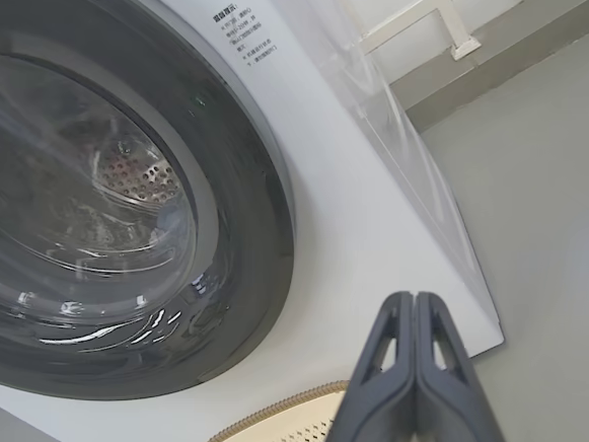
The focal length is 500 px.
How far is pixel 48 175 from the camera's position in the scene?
0.544 metres

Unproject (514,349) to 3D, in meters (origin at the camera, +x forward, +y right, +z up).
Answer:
(0.581, 0.270, -0.160)

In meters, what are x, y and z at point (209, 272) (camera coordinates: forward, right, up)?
(0.502, -0.078, -0.049)

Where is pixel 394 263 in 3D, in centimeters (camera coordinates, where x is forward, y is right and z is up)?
(51.4, 10.5, -4.4)

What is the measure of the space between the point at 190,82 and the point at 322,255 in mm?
214

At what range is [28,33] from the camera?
1.321 ft

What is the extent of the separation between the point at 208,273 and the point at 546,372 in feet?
1.269

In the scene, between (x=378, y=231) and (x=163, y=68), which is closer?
(x=163, y=68)

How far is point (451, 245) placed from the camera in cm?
53.8

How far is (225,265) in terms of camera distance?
0.485m

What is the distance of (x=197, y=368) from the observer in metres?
0.562

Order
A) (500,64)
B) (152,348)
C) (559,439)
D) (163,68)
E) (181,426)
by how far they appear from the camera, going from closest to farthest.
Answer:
1. (163,68)
2. (559,439)
3. (152,348)
4. (181,426)
5. (500,64)

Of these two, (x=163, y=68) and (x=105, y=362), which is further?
(x=105, y=362)

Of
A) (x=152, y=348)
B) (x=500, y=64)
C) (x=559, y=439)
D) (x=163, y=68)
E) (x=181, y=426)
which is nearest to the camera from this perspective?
(x=163, y=68)

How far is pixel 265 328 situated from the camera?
20.56 inches

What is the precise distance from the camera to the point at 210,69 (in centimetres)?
39.0

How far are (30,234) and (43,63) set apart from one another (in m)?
0.239

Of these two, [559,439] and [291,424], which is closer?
[559,439]

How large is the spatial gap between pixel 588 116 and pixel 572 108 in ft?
0.190

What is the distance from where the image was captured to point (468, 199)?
34.79 inches

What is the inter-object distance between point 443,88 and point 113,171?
846 millimetres

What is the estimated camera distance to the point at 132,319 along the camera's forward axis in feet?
1.848

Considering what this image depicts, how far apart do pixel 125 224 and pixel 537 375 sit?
1.587 feet
